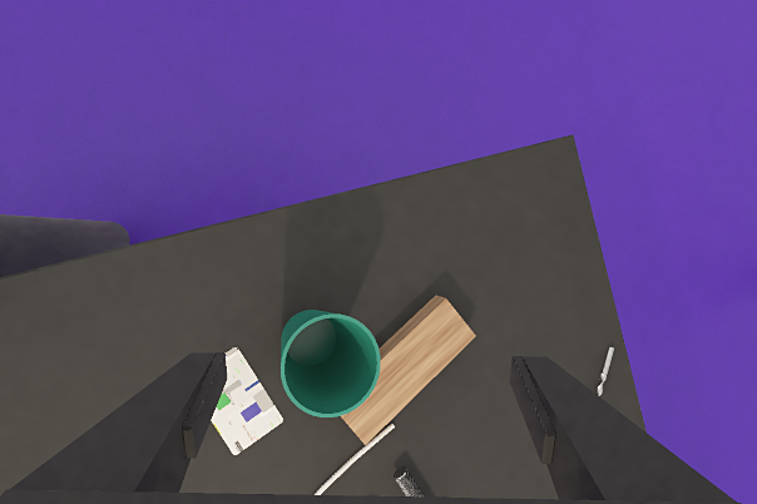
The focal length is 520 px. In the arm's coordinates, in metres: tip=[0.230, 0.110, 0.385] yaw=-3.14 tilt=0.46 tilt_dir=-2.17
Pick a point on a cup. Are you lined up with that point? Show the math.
Cup: pixel (327, 362)
Spot straight below the gripper: (260, 265)
Error right in the image ≈ 0.064 m
Error up in the image ≈ -0.094 m
Image right, in the arm's axes = (cos(yaw), sin(yaw)) = (cos(-3.14), sin(-3.14)) = (-1.000, -0.002)
Image up, in the arm's axes = (-sin(yaw), cos(yaw)) = (0.002, -1.000)
Move = error right × image right + error up × image up = 0.064 × (-1.000, -0.002) + (-0.094) × (0.002, -1.000) = (-0.064, 0.094) m
Target = tip + move = (0.230, 0.110) + (-0.064, 0.094) = (0.166, 0.204) m
Distance to move = √((-0.064)² + 0.094²) = 0.114 m
Lined up (within 0.02 m)? 0.114 ≥ 0.02, so no
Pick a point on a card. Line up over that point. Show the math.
Card: pixel (243, 406)
Spot straight below the gripper: (260, 265)
Error right in the image ≈ -0.013 m
Error up in the image ≈ -0.133 m
Image right, in the arm's axes = (cos(yaw), sin(yaw)) = (cos(-3.14), sin(-3.14)) = (-1.000, -0.002)
Image up, in the arm's axes = (-sin(yaw), cos(yaw)) = (0.002, -1.000)
Move = error right × image right + error up × image up = -0.013 × (-1.000, -0.002) + (-0.133) × (0.002, -1.000) = (0.013, 0.133) m
Target = tip + move = (0.230, 0.110) + (0.013, 0.133) = (0.243, 0.243) m
Distance to move = √(0.013² + 0.133²) = 0.134 m
Lined up before the move (within 0.02 m)? 0.134 ≥ 0.02, so no
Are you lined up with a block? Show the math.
Block: pixel (410, 364)
Spot straight below the gripper: (260, 265)
Error right in the image ≈ 0.143 m
Error up in the image ≈ -0.096 m
Image right, in the arm's axes = (cos(yaw), sin(yaw)) = (cos(-3.14), sin(-3.14)) = (-1.000, -0.002)
Image up, in the arm's axes = (-sin(yaw), cos(yaw)) = (0.002, -1.000)
Move = error right × image right + error up × image up = 0.143 × (-1.000, -0.002) + (-0.096) × (0.002, -1.000) = (-0.143, 0.096) m
Target = tip + move = (0.230, 0.110) + (-0.143, 0.096) = (0.087, 0.206) m
Distance to move = √((-0.143)² + 0.096²) = 0.172 m
Lined up (within 0.02 m)? 0.172 ≥ 0.02, so no
